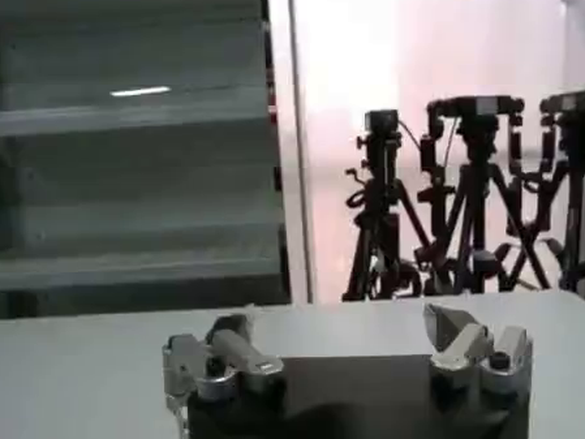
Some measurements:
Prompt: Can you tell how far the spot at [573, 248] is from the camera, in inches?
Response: 42.2 in

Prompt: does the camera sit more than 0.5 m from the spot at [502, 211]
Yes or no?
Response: Yes

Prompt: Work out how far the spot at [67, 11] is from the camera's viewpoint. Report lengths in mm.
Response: 1299 mm

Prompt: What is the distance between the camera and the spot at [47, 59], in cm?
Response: 141.1 cm

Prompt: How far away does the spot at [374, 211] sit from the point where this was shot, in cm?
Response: 108.7 cm

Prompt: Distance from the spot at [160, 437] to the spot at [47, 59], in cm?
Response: 142.0 cm

